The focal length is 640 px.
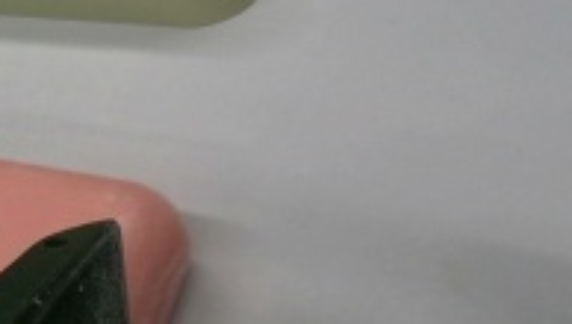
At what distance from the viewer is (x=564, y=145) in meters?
0.155

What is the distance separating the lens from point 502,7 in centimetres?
18.6

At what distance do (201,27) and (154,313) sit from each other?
98 mm

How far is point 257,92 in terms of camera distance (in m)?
0.178

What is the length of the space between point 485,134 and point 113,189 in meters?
0.090

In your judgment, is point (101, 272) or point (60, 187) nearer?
point (101, 272)

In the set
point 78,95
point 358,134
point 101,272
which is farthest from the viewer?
point 78,95

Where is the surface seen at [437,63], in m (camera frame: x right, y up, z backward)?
(0.041, 0.027, -0.176)

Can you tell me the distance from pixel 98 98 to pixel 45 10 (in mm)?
40

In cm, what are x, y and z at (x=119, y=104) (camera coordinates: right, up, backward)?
(-4.5, 1.5, -18.1)

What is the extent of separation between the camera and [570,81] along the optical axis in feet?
0.547

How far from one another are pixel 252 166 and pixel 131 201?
42 millimetres

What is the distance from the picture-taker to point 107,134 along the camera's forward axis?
0.576 ft

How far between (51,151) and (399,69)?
9.5 centimetres

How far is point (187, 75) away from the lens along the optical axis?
0.185 meters

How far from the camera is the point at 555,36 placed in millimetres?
177

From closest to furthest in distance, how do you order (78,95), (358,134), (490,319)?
1. (490,319)
2. (358,134)
3. (78,95)

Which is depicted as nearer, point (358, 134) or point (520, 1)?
point (358, 134)

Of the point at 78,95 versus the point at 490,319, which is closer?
the point at 490,319

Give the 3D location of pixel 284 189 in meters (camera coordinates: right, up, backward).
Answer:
(0.000, -0.007, -0.157)

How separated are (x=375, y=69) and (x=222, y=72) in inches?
1.68

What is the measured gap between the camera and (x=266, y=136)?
6.62 inches

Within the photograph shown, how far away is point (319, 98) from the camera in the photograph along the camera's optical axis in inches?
6.83
